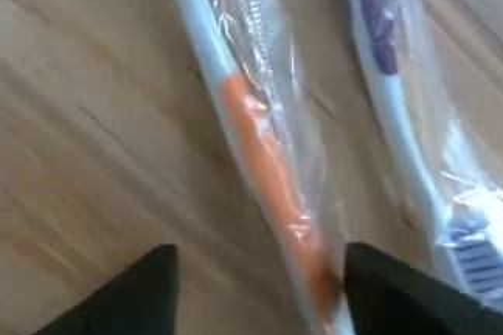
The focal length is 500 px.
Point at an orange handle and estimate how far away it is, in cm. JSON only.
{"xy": [261, 149], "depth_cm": 9.8}
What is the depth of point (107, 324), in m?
0.069
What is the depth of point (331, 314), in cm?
10.6
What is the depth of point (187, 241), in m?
0.107
